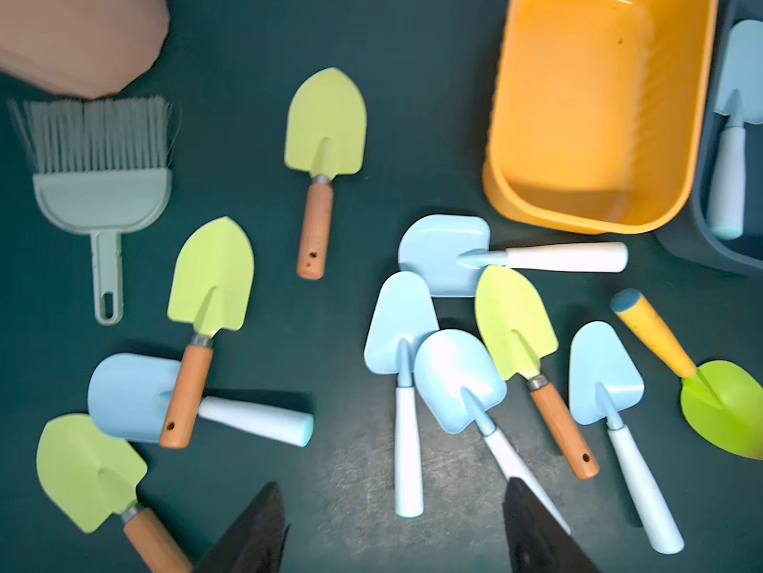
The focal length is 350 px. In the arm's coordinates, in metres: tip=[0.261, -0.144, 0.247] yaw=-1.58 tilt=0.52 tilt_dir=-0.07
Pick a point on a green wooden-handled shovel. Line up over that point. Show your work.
Green wooden-handled shovel: at (514, 321)
Where the gripper would land: (386, 349)
Offset right in the image: about 0.121 m
Offset up in the image: about 0.023 m
Image right, in the arm's axes = (cos(yaw), sin(yaw)) = (cos(-1.58), sin(-1.58)) = (-0.009, -1.000)
Image up, in the arm's axes = (-sin(yaw), cos(yaw)) = (1.000, -0.009)
Move = offset right * image right + offset up * image up = 0.121 * (-0.009, -1.000) + 0.023 * (1.000, -0.009) = (0.022, -0.121) m
New position = tip + move = (0.261, -0.144) + (0.022, -0.121) = (0.283, -0.265) m
Distance to move = sqrt(0.022^2 + (-0.121)^2) = 0.123 m
Lined up to begin with (within 0.02 m)? 0.123 >= 0.02, so no
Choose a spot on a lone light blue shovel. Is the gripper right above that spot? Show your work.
Lone light blue shovel: at (130, 394)
Where the gripper would land: (386, 349)
Offset right in the image: about -0.228 m
Offset up in the image: about -0.035 m
Image right, in the arm's axes = (cos(yaw), sin(yaw)) = (cos(-1.58), sin(-1.58)) = (-0.009, -1.000)
Image up, in the arm's axes = (-sin(yaw), cos(yaw)) = (1.000, -0.009)
Move = offset right * image right + offset up * image up = -0.228 * (-0.009, -1.000) + (-0.035) * (1.000, -0.009) = (-0.033, 0.228) m
New position = tip + move = (0.261, -0.144) + (-0.033, 0.228) = (0.228, 0.084) m
Distance to move = sqrt((-0.033)^2 + 0.228^2) = 0.230 m
Lined up (within 0.02 m)? 0.230 >= 0.02, so no
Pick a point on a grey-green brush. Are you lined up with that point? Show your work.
Grey-green brush: at (101, 164)
Where the gripper would land: (386, 349)
Offset right in the image: about -0.261 m
Offset up in the image: about 0.159 m
Image right, in the arm's axes = (cos(yaw), sin(yaw)) = (cos(-1.58), sin(-1.58)) = (-0.009, -1.000)
Image up, in the arm's axes = (-sin(yaw), cos(yaw)) = (1.000, -0.009)
Move = offset right * image right + offset up * image up = -0.261 * (-0.009, -1.000) + 0.159 * (1.000, -0.009) = (0.161, 0.260) m
New position = tip + move = (0.261, -0.144) + (0.161, 0.260) = (0.422, 0.116) m
Distance to move = sqrt(0.161^2 + 0.260^2) = 0.306 m
Lined up (within 0.02 m)? 0.306 >= 0.02, so no
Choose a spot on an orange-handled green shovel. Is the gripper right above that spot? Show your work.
Orange-handled green shovel: at (728, 408)
Where the gripper would land: (386, 349)
Offset right in the image: about 0.328 m
Offset up in the image: about -0.054 m
Image right, in the arm's axes = (cos(yaw), sin(yaw)) = (cos(-1.58), sin(-1.58)) = (-0.009, -1.000)
Image up, in the arm's axes = (-sin(yaw), cos(yaw)) = (1.000, -0.009)
Move = offset right * image right + offset up * image up = 0.328 * (-0.009, -1.000) + (-0.054) * (1.000, -0.009) = (-0.057, -0.328) m
New position = tip + move = (0.261, -0.144) + (-0.057, -0.328) = (0.204, -0.472) m
Distance to move = sqrt((-0.057)^2 + (-0.328)^2) = 0.333 m
Lined up (within 0.02 m)? 0.333 >= 0.02, so no
